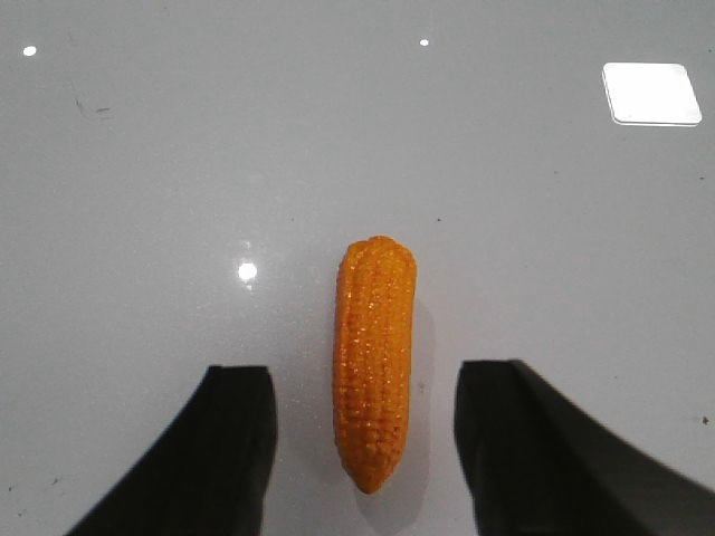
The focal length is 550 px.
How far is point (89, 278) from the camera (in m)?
0.350
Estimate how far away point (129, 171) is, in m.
0.399
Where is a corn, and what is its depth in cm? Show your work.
Location: (373, 360)
Edges: (364, 492), (379, 236)
Apparent size = √((379 − 364)² + (492 − 236)²) = 256 px
True size ≈ 13.4 cm
Depth = focal length × true size ÷ apparent size = 550 × 13.4 ÷ 256 = 28.8 cm
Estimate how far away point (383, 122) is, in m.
0.419
